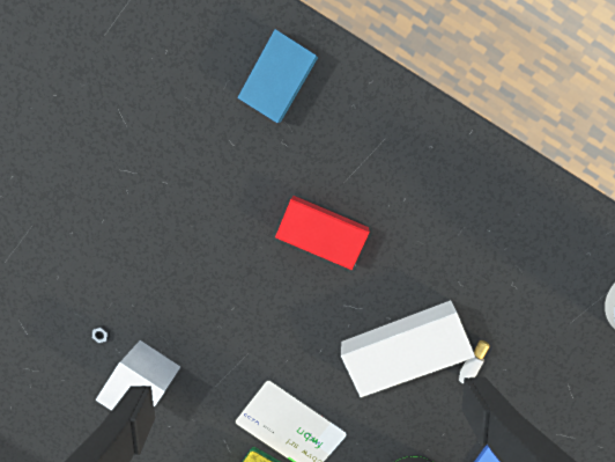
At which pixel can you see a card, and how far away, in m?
(290, 427), 0.476 m

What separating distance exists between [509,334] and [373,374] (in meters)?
0.115

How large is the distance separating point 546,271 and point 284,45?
261 millimetres

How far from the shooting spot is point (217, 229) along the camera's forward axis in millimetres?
440

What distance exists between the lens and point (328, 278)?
1.450 ft

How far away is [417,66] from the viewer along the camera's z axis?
47.24 inches

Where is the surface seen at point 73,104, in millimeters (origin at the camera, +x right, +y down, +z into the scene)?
(-184, -99, 427)

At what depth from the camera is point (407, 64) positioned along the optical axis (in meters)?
1.201

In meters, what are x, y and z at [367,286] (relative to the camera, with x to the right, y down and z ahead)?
(0.048, 0.046, 0.441)

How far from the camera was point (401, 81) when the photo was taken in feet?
1.323

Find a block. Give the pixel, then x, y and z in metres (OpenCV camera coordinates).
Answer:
[323,232], at (0.012, 0.001, 0.414)

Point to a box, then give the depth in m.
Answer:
(406, 349), 0.420 m

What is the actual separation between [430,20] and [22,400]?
3.454 feet

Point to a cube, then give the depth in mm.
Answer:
(139, 372), 432 mm

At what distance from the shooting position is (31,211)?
0.450 metres

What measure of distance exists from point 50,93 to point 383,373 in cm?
34.3

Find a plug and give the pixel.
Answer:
(474, 363)

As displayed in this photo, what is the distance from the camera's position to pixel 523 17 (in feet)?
3.812

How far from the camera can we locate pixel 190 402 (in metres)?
0.479
